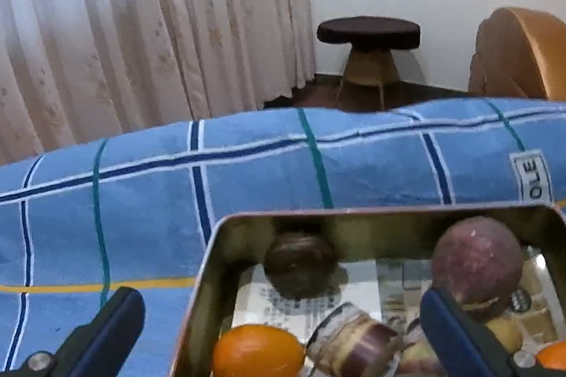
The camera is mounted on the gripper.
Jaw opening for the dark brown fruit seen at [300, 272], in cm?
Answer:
Approximately 3.9 centimetres
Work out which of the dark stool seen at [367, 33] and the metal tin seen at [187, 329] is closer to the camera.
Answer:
The metal tin
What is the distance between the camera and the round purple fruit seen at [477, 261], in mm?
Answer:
Approximately 134 millimetres
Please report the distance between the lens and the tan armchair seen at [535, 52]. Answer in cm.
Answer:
Approximately 77.5 centimetres
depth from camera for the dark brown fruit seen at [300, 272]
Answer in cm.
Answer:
Approximately 16.5 centimetres
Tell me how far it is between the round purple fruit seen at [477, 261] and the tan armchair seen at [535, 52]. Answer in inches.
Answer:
Approximately 43.4 inches
